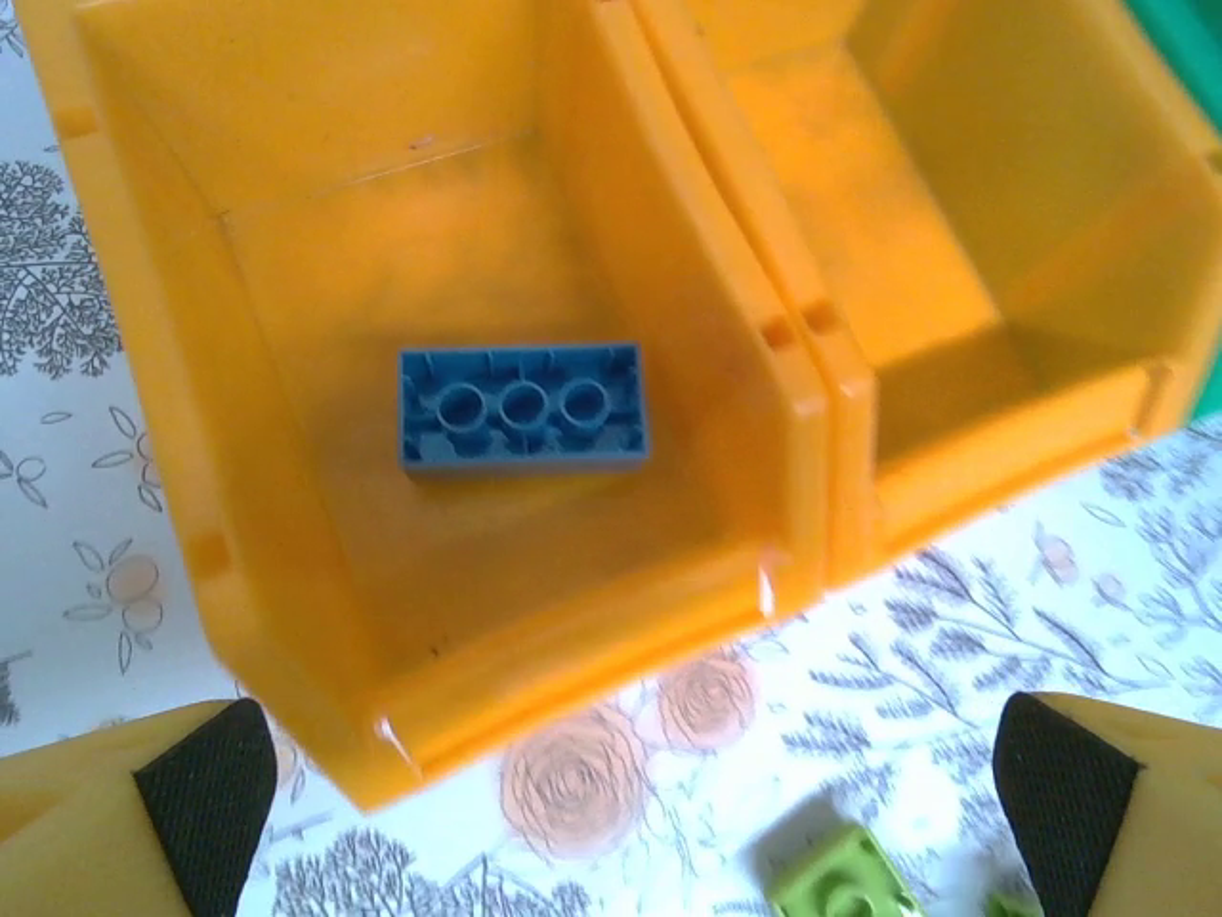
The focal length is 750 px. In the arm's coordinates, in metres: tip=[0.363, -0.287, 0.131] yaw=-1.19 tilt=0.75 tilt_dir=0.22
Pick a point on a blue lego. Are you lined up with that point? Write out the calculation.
Blue lego: at (489, 409)
Going straight down, the gripper lands at: (579, 707)
Gap right in the image: about -0.024 m
Gap up in the image: about 0.075 m
Image right, in the arm's axes = (cos(yaw), sin(yaw)) = (cos(-1.19), sin(-1.19)) = (0.372, -0.928)
Image up, in the arm's axes = (-sin(yaw), cos(yaw)) = (0.928, 0.372)
Move = gap right * image right + gap up * image up = -0.024 * (0.372, -0.928) + 0.075 * (0.928, 0.372) = (0.061, 0.050) m
Goal = tip + move = (0.363, -0.287) + (0.061, 0.050) = (0.424, -0.237) m
Length of the move = sqrt(0.061^2 + 0.050^2) = 0.079 m
Lined up (within 0.02 m)? 0.079 >= 0.02, so no
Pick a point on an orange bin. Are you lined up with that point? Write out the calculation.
Orange bin: at (325, 186)
Going straight down, the gripper lands at: (579, 707)
Gap right in the image: about -0.075 m
Gap up in the image: about 0.146 m
Image right, in the arm's axes = (cos(yaw), sin(yaw)) = (cos(-1.19), sin(-1.19)) = (0.372, -0.928)
Image up, in the arm's axes = (-sin(yaw), cos(yaw)) = (0.928, 0.372)
Move = gap right * image right + gap up * image up = -0.075 * (0.372, -0.928) + 0.146 * (0.928, 0.372) = (0.108, 0.124) m
Goal = tip + move = (0.363, -0.287) + (0.108, 0.124) = (0.471, -0.163) m
Length of the move = sqrt(0.108^2 + 0.124^2) = 0.164 m
Lined up (within 0.02 m)? 0.164 >= 0.02, so no
